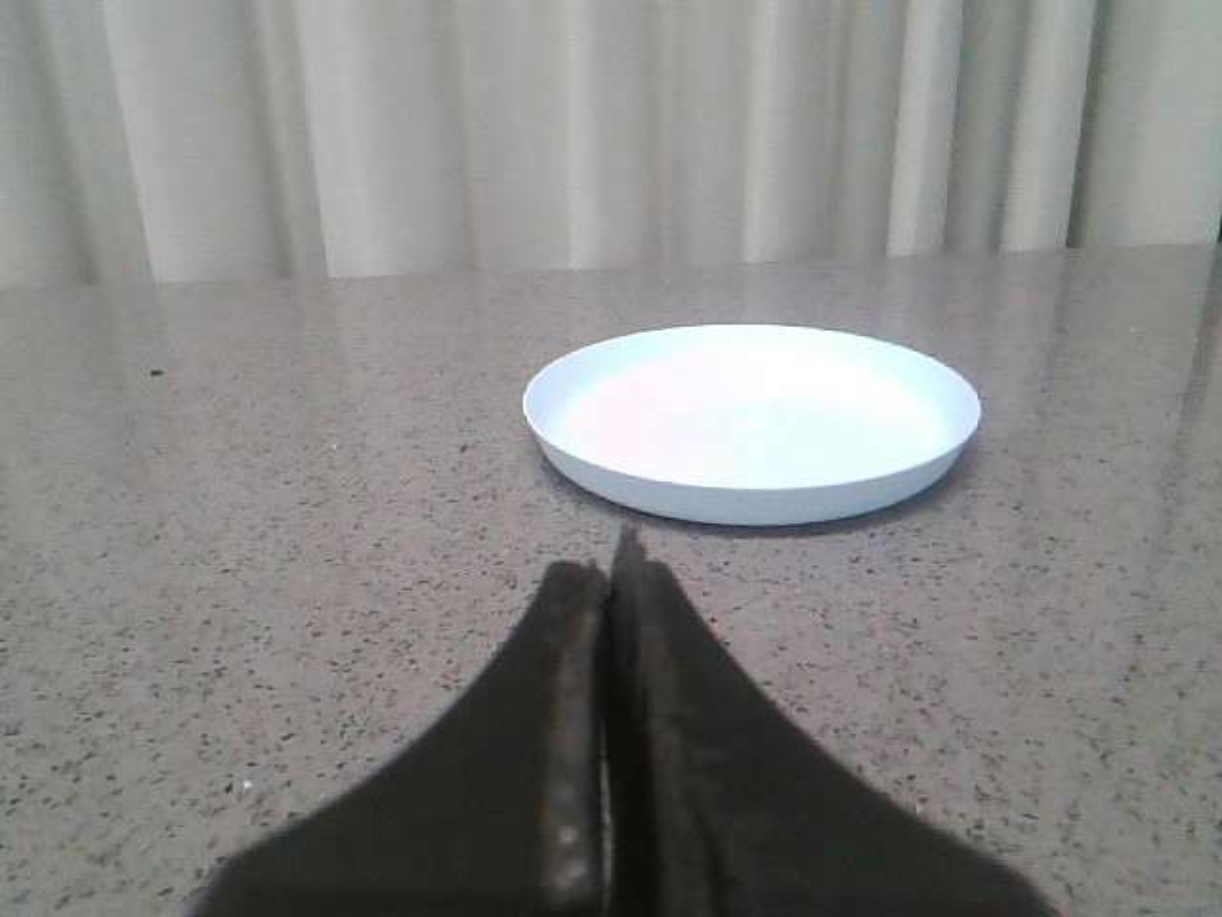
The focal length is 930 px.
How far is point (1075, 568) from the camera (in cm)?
29.4
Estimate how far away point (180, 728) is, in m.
0.24
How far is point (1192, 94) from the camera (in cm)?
67.5
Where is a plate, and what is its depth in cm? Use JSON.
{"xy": [755, 423], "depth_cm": 41.3}
